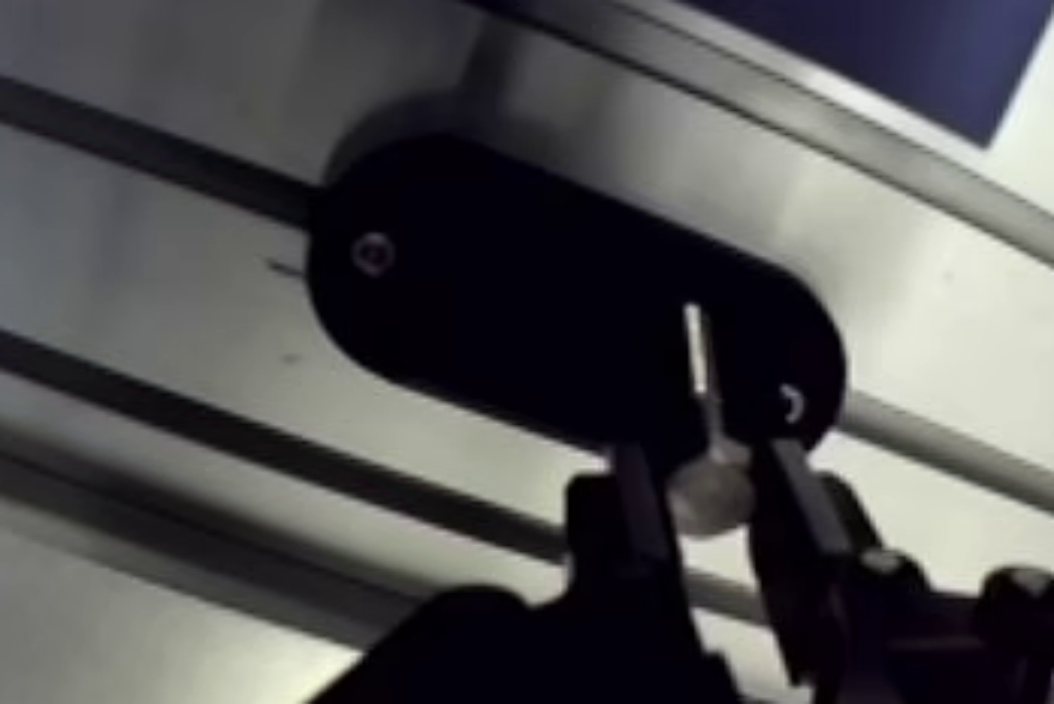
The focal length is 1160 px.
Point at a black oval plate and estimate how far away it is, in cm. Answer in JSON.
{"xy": [496, 294], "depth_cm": 20.5}
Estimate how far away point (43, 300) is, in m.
0.213
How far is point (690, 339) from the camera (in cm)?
20.0
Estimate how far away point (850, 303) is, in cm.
21.8
